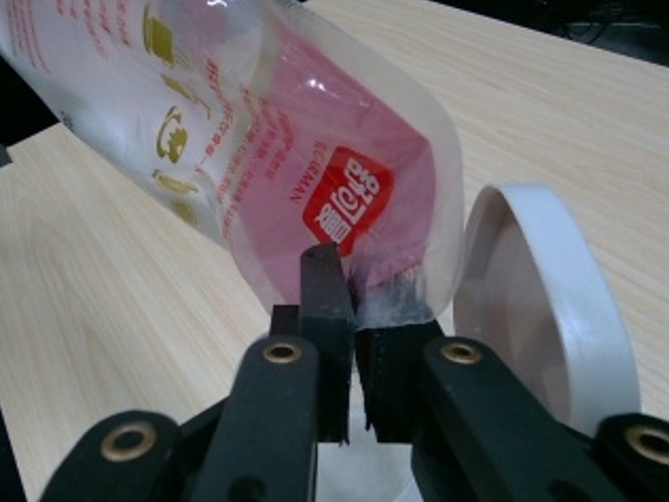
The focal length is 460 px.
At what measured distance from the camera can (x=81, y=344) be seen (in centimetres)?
31.1

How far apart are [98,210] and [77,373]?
164 mm

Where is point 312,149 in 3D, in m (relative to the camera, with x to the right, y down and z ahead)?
(-0.006, -0.026, 0.119)

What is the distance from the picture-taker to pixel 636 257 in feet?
1.01

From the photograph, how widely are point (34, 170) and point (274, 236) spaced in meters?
0.43

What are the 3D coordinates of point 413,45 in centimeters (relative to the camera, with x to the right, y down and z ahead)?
(8.8, -23.0, 52.1)

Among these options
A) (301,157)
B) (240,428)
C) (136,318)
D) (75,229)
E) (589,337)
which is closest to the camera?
(240,428)

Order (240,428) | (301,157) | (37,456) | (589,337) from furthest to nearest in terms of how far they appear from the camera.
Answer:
1. (37,456)
2. (301,157)
3. (589,337)
4. (240,428)

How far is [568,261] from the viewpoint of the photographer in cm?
9.4

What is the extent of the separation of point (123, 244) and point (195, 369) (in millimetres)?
143

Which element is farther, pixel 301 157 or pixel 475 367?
pixel 301 157

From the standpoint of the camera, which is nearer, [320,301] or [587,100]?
[320,301]

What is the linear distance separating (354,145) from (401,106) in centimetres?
1.5

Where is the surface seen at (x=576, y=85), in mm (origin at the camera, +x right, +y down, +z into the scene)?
(222, -152, 435)

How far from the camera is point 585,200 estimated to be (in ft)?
1.13

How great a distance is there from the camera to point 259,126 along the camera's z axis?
13.1 centimetres

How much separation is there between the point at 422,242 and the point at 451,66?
17.57 inches

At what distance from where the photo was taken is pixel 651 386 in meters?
0.26

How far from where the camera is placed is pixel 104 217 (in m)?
0.40

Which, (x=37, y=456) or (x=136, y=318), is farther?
(x=136, y=318)

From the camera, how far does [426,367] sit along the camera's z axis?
71 millimetres

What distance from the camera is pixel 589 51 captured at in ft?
1.54

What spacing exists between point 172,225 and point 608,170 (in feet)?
1.14
